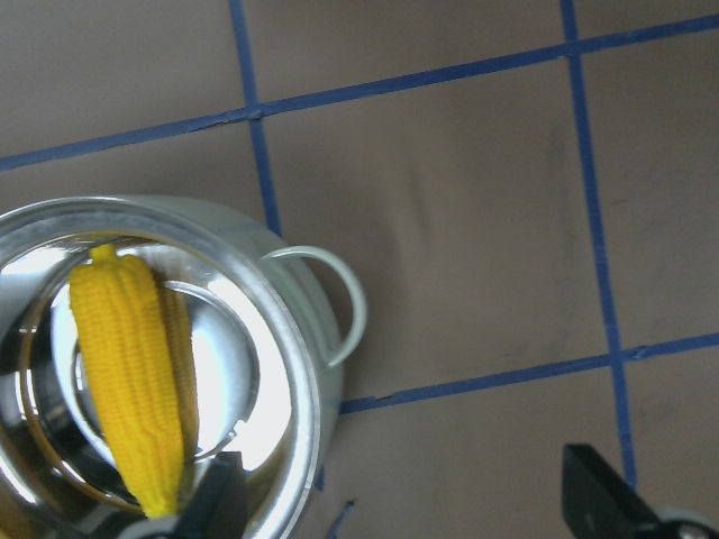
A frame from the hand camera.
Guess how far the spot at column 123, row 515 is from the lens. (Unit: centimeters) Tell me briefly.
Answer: Around 35.4 centimeters.
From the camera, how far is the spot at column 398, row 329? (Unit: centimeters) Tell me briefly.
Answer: Around 40.3 centimeters.
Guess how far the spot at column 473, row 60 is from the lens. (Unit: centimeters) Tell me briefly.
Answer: It's roughly 38.6 centimeters from the lens.
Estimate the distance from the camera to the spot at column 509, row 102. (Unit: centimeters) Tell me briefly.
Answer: Its depth is about 38.8 centimeters.
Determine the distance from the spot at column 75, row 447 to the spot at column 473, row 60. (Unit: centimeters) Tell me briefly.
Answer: Somewhere around 39.8 centimeters.
